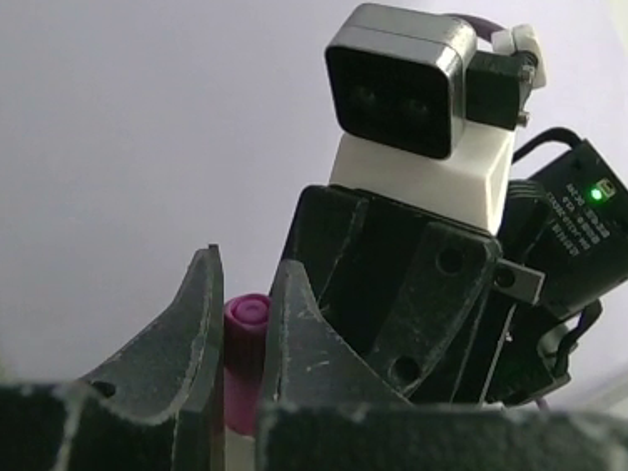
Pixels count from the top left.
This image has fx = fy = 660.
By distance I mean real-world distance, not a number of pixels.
* **line length the spot at pixel 441,77 to the spot at pixel 615,119:** 72.2 centimeters
* **line length the spot at pixel 60,346 to the spot at pixel 254,162:** 32.9 centimeters
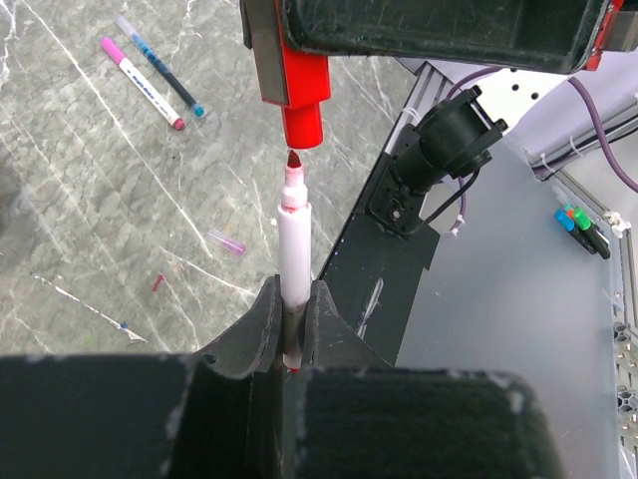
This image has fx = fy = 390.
* **line length the spot at pixel 549,166 to the spot at pixel 513,264:** 25.7 centimeters
* **line length the spot at pixel 478,49 to the spot at pixel 92,196:** 35.2 centimeters
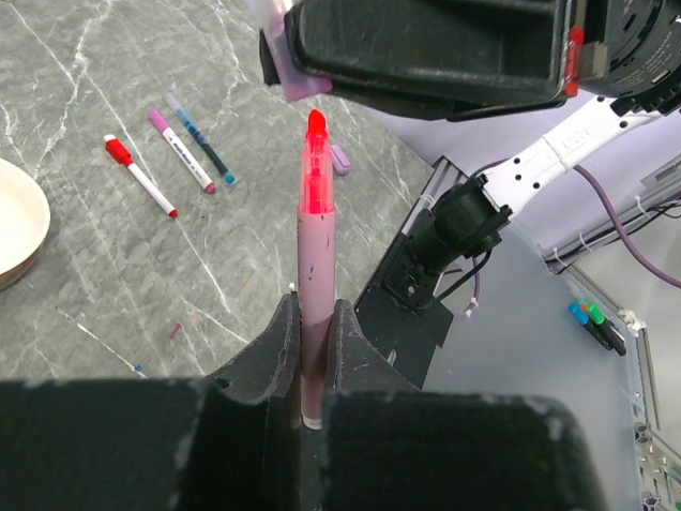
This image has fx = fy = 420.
* **line length the spot at pixel 599,275 to the spot at pixel 473,279:** 42.6 centimeters
* **line length the spot at pixel 258,76 to the spot at pixel 440,279:** 41.5 centimeters
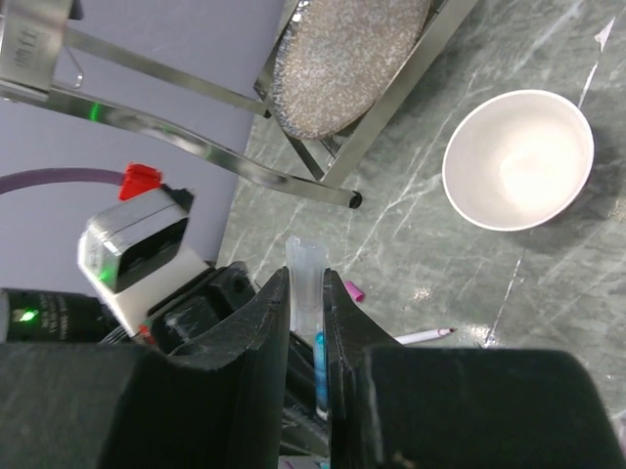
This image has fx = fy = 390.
* **line length the spot at pixel 263,162 to the spot at pixel 388,32:** 30.6 centimeters
* **line length the spot at pixel 28,160 to the spot at pixel 592,250:** 68.0 centimeters
